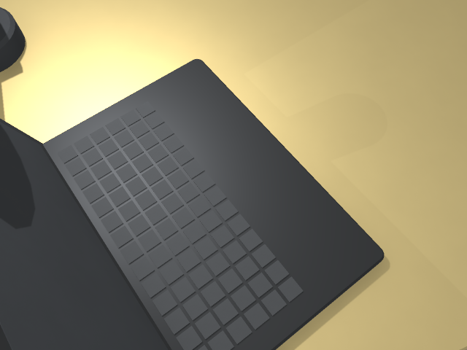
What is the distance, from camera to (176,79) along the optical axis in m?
0.49

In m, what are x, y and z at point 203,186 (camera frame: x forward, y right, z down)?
(0.420, -0.030, 0.011)

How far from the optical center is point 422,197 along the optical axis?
0.42m

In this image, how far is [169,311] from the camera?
0.36 meters

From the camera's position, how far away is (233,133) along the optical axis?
45.1 cm

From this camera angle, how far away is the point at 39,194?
34.3 cm

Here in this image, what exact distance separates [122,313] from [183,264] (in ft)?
0.26

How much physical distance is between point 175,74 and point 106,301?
0.912ft

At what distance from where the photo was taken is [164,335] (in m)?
0.36

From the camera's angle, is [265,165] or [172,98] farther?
[172,98]

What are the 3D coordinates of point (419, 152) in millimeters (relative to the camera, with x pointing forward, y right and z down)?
(449, 198, -24)

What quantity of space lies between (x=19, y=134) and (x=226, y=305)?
0.26 meters

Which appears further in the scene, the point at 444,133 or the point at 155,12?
the point at 155,12

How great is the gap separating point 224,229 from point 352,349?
6.01 inches

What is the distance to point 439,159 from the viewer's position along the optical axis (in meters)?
0.45

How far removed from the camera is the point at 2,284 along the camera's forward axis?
0.717ft

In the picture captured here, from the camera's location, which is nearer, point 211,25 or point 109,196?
point 109,196
